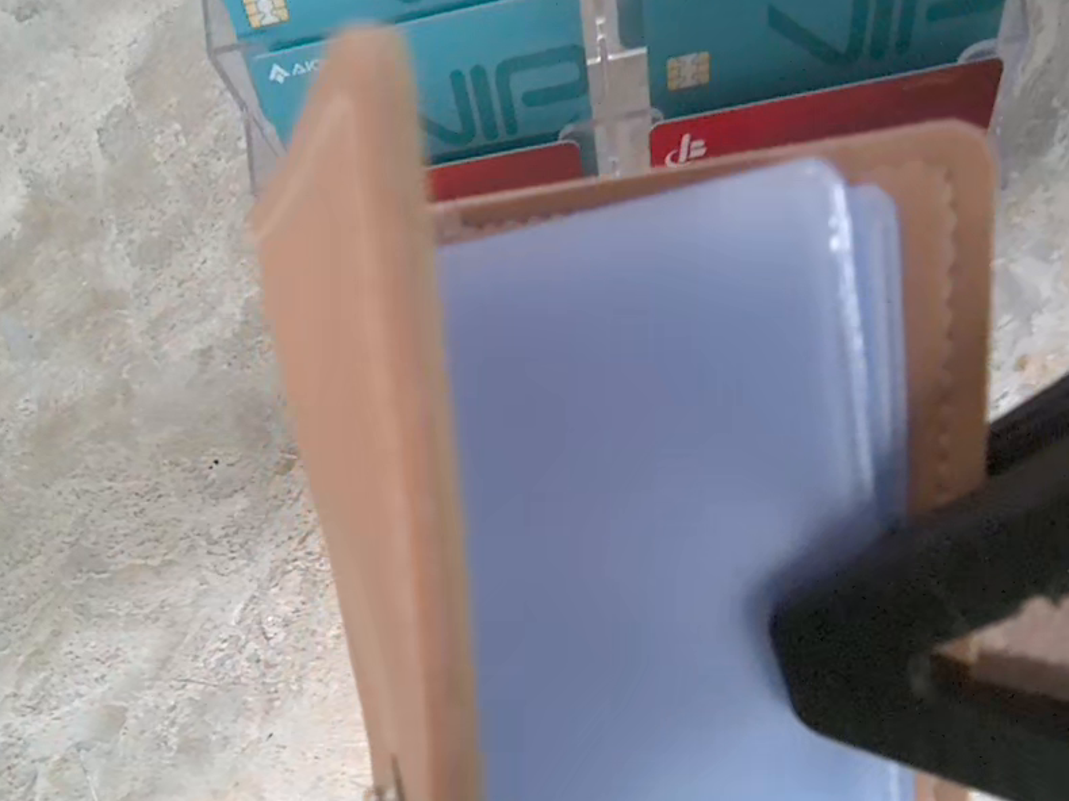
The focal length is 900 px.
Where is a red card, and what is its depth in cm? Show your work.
Location: (935, 95)
Edges: (651, 140), (999, 90)
Span in the image = sqrt((999 - 651)^2 + (140 - 90)^2) = 352 px
Real span: about 8.6 cm
Distance = focal length * real span / span in the image = 900 * 8.6 / 352 = 22.0 cm
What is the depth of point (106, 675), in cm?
33.3
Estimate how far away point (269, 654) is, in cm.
32.2
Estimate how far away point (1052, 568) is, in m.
0.079
